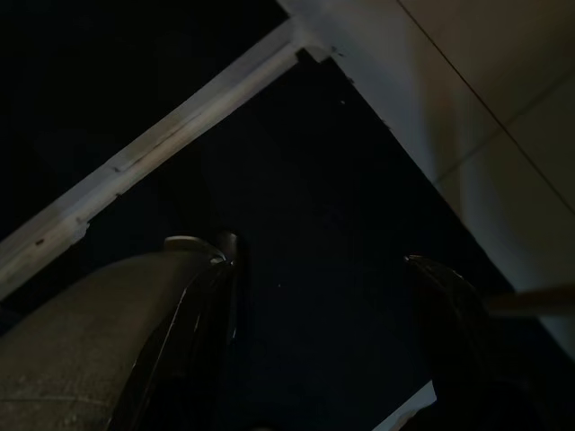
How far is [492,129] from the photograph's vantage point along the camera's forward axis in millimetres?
641

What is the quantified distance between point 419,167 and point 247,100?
36.5 cm

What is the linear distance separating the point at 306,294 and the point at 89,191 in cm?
44.2

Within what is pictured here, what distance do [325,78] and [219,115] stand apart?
0.23 metres

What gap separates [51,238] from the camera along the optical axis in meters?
0.64

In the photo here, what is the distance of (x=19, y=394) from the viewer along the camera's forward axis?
9.1 centimetres

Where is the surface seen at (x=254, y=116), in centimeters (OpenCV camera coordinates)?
(-6.5, -19.0, 70.6)

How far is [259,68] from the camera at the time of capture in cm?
70.4

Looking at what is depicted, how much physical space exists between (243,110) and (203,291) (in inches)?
25.81

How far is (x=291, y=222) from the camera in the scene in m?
0.70

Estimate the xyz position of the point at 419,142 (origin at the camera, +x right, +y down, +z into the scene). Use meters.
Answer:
(0.264, -0.144, 0.725)

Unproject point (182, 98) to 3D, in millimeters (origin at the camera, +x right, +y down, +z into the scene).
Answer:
(-199, -217, 678)

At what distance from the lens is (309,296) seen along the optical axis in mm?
680

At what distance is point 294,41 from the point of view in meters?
0.71

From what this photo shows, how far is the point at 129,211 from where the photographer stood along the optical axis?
2.157 feet

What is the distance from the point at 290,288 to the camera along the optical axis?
67.7 cm

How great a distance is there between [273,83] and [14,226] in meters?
0.54
